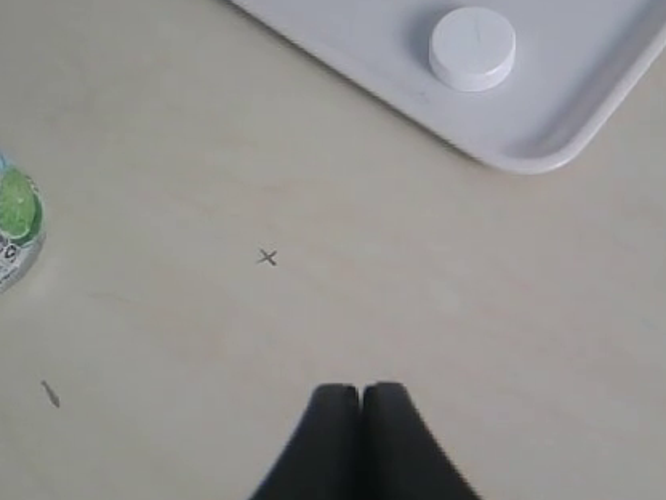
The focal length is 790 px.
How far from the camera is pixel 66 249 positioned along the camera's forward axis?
36.0 cm

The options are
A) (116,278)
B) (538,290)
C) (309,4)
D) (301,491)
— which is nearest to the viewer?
(301,491)

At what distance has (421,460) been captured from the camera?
0.09 meters

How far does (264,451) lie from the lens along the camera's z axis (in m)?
0.32

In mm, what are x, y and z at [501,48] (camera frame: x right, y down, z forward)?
(77, -92, 355)

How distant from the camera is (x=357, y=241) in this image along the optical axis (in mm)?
345

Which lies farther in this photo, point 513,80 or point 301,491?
point 513,80

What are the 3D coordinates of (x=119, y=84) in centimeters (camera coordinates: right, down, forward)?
(-10.5, -8.1, 38.9)

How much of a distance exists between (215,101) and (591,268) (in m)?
0.19

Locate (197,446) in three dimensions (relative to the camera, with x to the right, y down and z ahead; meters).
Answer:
(-0.054, 0.079, 0.322)

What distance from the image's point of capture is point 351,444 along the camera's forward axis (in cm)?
9.7

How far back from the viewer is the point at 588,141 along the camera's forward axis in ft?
1.14

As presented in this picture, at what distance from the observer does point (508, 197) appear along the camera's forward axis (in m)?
0.34

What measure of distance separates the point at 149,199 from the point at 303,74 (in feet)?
0.31

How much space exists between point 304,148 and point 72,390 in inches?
5.71

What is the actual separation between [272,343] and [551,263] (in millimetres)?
121

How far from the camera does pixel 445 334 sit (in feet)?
1.07

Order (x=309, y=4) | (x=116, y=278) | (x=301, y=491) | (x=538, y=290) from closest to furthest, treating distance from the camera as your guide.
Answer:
(x=301, y=491) → (x=538, y=290) → (x=116, y=278) → (x=309, y=4)

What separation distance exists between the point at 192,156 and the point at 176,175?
0.01 metres

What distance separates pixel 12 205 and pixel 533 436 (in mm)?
229

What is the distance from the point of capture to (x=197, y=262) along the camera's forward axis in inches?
13.80

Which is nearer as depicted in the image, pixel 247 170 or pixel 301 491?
pixel 301 491

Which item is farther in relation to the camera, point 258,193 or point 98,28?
point 98,28
